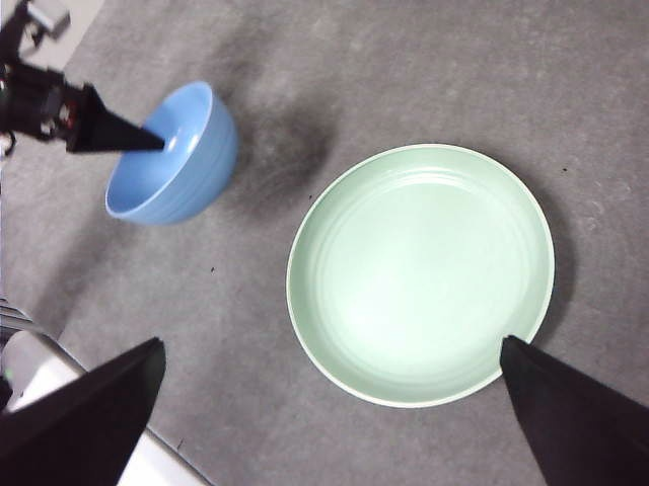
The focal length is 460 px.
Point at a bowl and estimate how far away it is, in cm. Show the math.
Location: (176, 176)
Edge pixels: (137, 223), (220, 102)
Apparent size = √((220 - 137)² + (223 - 102)²) = 147 px
Real size ≈ 11.4 cm
Distance = focal length · real size / apparent size = 460 · 11.4 / 147 = 35.7 cm
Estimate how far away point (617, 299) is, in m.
0.292
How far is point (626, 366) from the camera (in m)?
0.278
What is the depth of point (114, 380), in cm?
9.8
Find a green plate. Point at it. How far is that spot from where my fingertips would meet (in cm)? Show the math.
Where the fingertips would meet: pixel (336, 351), depth ≈ 12.3 cm
Green plate: pixel (422, 257), depth ≈ 35.4 cm
Forward = object depth - fingertip depth = 35.4 - 12.3 = 23.1 cm
Right of the fingertips ≈ 6.9 cm
Down from the fingertips ≈ -1.7 cm
Straight-line distance = √(forward² + right² + down²) = √(23.1² + 6.9² + (-1.7)²) = 24.2 cm
